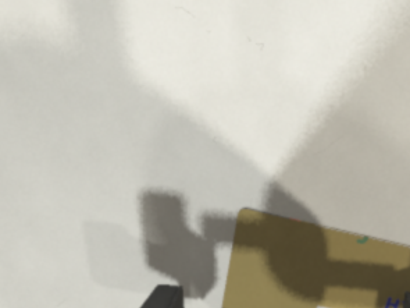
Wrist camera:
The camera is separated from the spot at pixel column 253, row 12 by 0.135 m.
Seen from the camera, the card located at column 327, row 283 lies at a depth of 0.155 m.
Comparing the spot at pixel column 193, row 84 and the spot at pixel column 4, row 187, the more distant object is the spot at pixel column 4, row 187.
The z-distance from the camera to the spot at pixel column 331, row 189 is 0.144 m.
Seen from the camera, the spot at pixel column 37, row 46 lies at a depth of 0.162 m.
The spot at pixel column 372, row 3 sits 0.123 m from the camera.
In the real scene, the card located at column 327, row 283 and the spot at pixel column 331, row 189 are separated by 0.040 m, point to point.
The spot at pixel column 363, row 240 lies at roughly 0.145 m from the camera.
